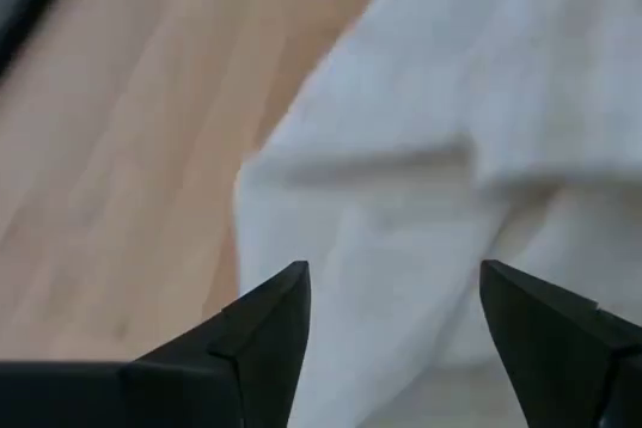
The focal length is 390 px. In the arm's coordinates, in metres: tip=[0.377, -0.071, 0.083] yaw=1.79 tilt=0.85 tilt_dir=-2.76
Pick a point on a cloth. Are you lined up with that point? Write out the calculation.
Cloth: at (475, 153)
Going straight down, the gripper lands at: (414, 343)
Gap right in the image ≈ 0.043 m
Gap up in the image ≈ 0.105 m
Image right, in the arm's axes = (cos(yaw), sin(yaw)) = (cos(1.79), sin(1.79)) = (-0.217, 0.976)
Image up, in the arm's axes = (-sin(yaw), cos(yaw)) = (-0.976, -0.217)
Move = gap right × image right + gap up × image up = 0.043 × (-0.217, 0.976) + 0.105 × (-0.976, -0.217) = (-0.112, 0.019) m
Target = tip + move = (0.377, -0.071) + (-0.112, 0.019) = (0.265, -0.052) m
Distance to move = √((-0.112)² + 0.019²) = 0.114 m
Lined up (within 0.02 m)? 0.114 ≥ 0.02, so no
